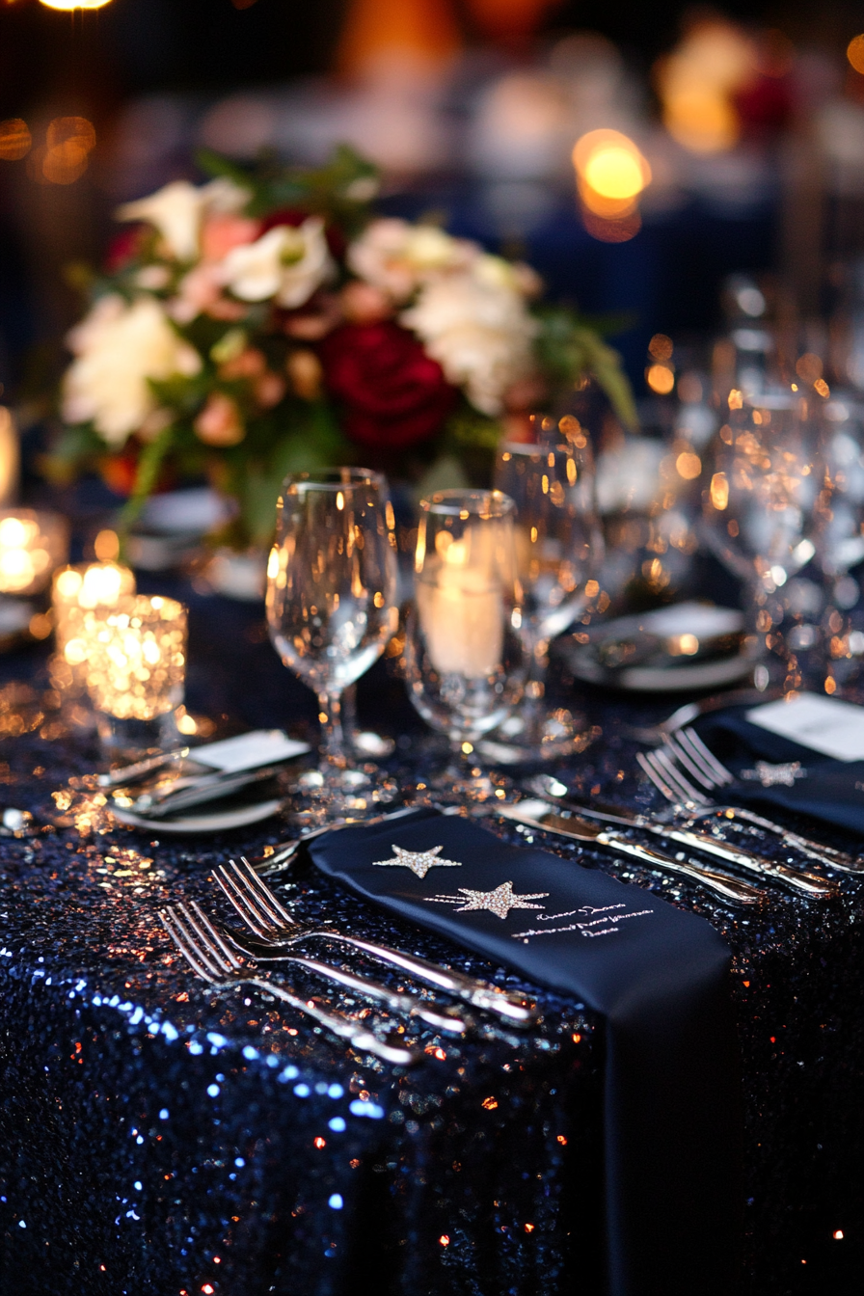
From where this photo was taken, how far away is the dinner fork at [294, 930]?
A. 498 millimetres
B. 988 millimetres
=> B
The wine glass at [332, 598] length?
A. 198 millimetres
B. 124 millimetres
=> A
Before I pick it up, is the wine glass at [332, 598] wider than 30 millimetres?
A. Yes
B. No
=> A
